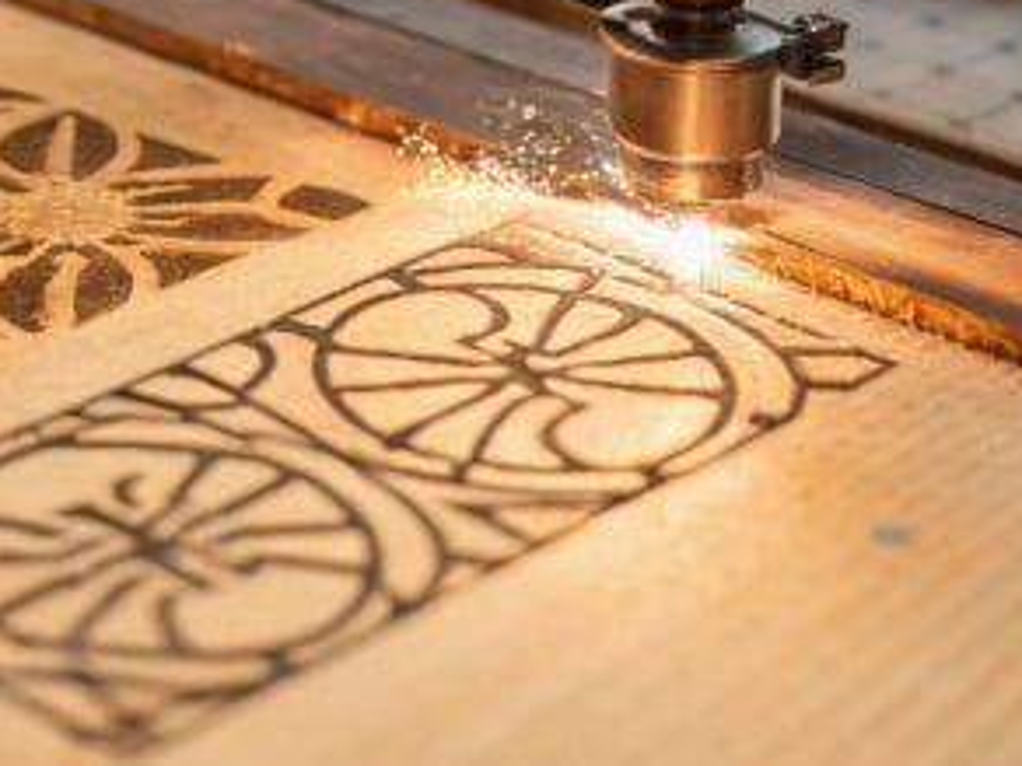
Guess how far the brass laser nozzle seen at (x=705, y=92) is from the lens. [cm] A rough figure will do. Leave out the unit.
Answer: 144
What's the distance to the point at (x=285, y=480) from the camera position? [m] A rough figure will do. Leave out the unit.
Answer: 1.34
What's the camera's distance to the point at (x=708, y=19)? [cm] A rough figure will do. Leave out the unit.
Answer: 143
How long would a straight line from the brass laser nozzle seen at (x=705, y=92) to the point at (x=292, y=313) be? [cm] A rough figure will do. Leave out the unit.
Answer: 13
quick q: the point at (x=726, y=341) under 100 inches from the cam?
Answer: Yes
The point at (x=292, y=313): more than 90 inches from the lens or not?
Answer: No
